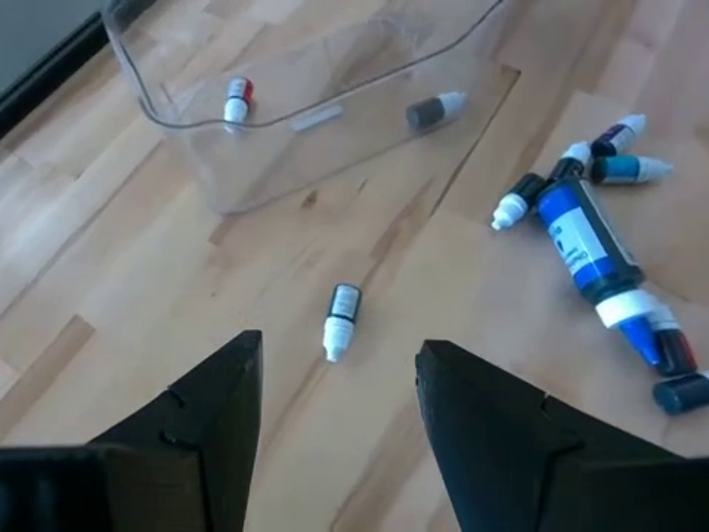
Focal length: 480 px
The larger blue-labelled white-capped bottle @ (607, 274) is how far from the camera?

27.9 centimeters

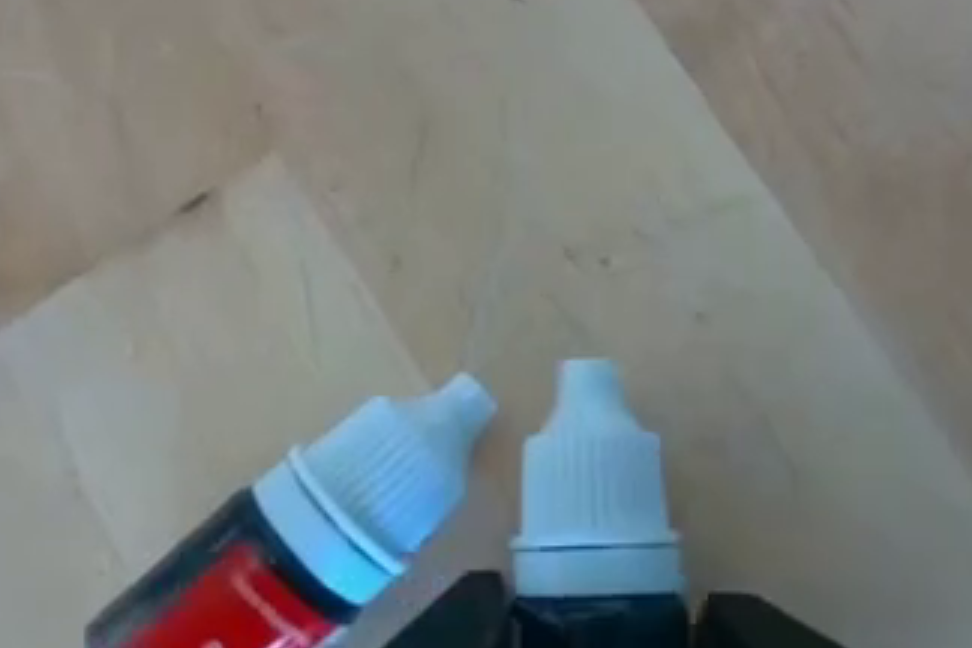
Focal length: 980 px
The dark bottle @ (598, 613) is how far from the camera?

9.3 centimeters

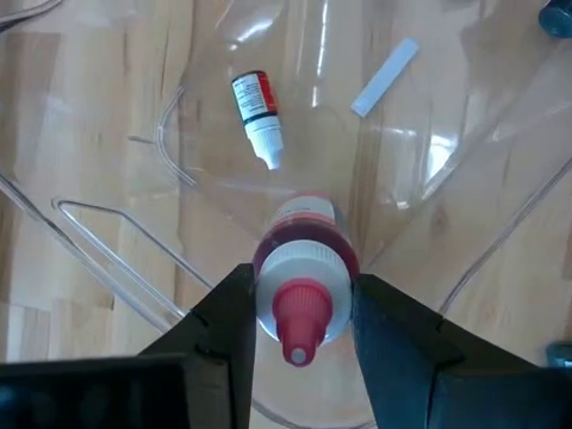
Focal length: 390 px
The small bottle @ (253, 91) is how far from the camera?

18.8 centimeters

